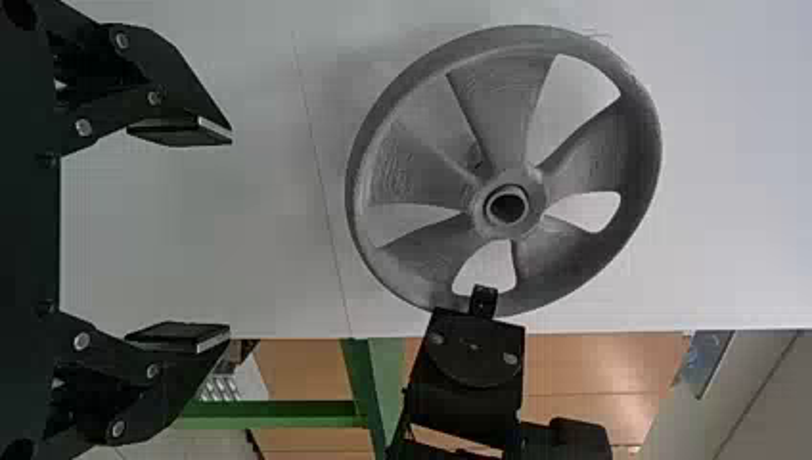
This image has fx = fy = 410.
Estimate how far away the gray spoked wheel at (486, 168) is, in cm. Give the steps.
Physical size: about 27.4 cm
Edges: (350, 159), (656, 180)
Apparent size = sqrt((656 - 350)^2 + (180 - 159)^2) = 307 px
Depth = focal length * physical size / apparent size = 410 * 27.4 / 307 = 36.6 cm
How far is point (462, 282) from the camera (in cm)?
56.8
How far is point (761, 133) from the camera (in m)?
0.442
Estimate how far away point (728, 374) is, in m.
1.396
